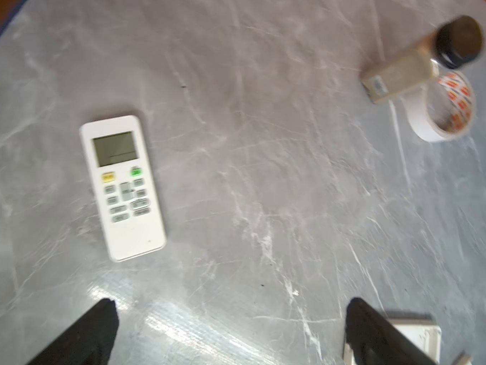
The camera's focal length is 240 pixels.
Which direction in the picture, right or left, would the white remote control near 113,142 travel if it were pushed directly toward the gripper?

right

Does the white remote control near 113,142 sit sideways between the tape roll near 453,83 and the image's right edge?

no

